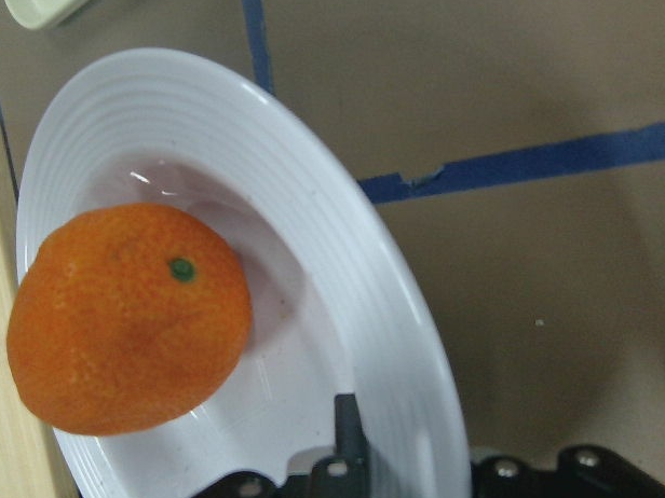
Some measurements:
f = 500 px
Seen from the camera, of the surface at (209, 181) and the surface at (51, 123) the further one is the surface at (51, 123).
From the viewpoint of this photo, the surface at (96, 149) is 7 inches away.
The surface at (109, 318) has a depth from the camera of 5 inches.
